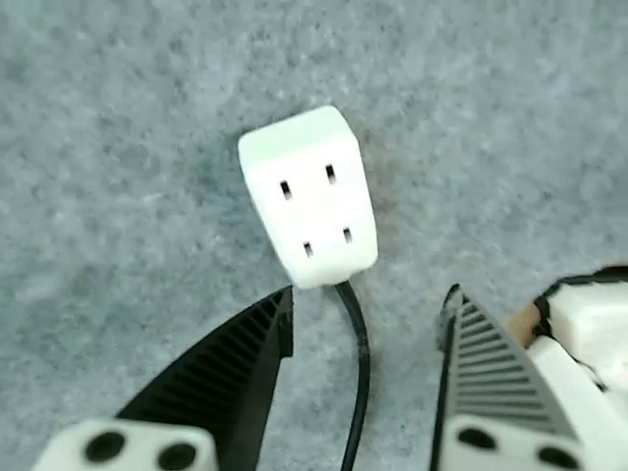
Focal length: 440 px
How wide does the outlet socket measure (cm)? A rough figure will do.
Approximately 3 cm

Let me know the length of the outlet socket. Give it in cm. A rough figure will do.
Approximately 5 cm

